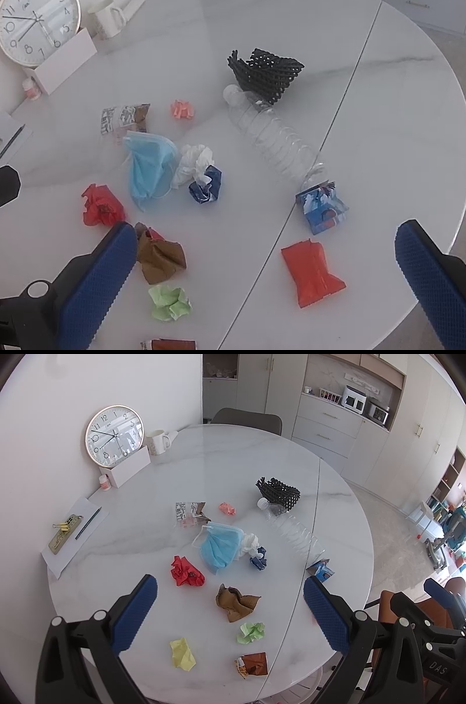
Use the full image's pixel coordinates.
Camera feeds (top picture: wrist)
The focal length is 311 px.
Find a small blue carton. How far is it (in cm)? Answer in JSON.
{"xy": [322, 205], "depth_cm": 37.5}
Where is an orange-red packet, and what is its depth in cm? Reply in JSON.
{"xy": [312, 274], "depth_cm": 32.5}
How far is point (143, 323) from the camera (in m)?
0.313
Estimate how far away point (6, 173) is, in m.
0.121
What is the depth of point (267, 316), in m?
0.314
